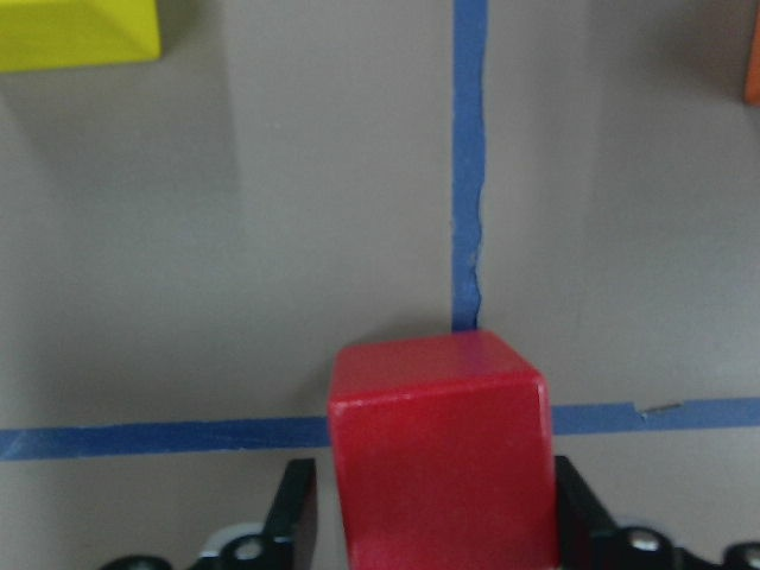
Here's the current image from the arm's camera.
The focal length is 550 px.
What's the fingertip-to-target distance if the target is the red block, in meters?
0.047 meters
